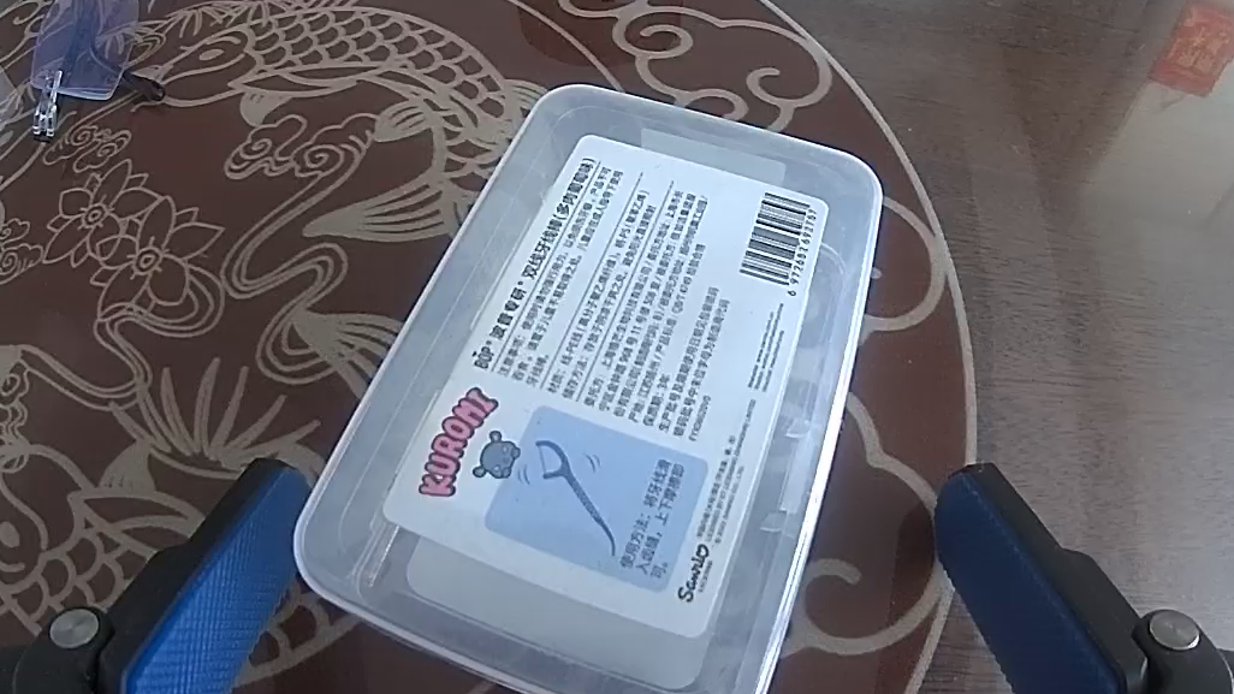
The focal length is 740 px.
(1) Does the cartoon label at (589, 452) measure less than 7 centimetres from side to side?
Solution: Yes.
